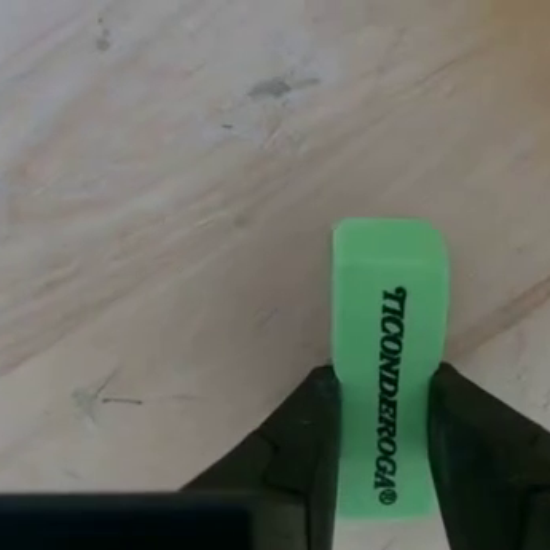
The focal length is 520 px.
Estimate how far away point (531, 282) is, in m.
0.094
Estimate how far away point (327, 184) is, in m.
0.091
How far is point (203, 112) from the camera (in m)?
0.092
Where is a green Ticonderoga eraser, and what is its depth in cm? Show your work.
Location: (389, 326)
Edges: (386, 518), (392, 221)
Span in the image = √((392 - 386)² + (518 - 221)²) = 297 px
True span ≈ 5.6 cm
Depth = focal length × true span / span in the image = 520 × 5.6 / 297 = 9.8 cm
